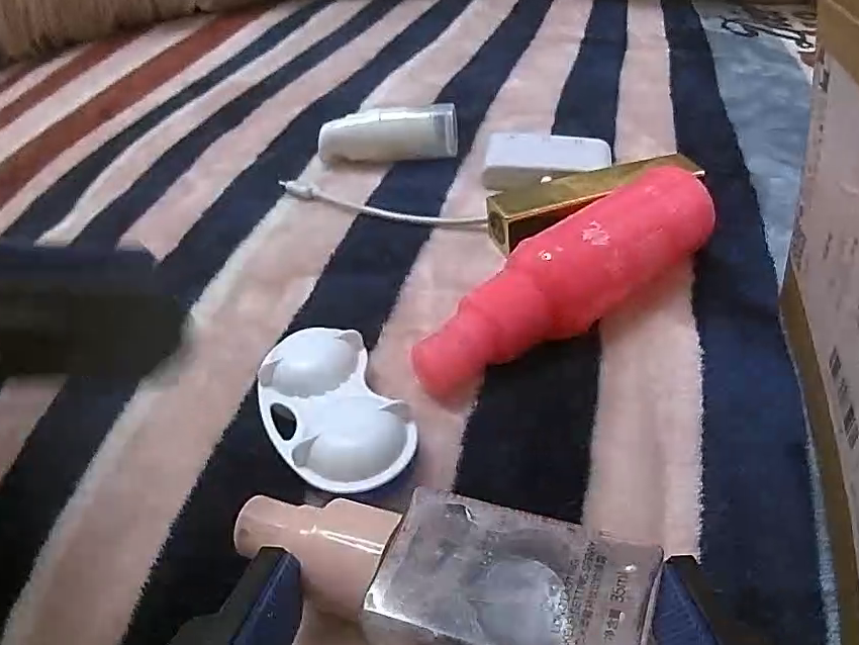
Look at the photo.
the pink bottle physical width: 32 millimetres
spatial distance the striped bed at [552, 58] to the pink bottle at [572, 280]: 265 millimetres
depth to the pink bottle: 173 millimetres
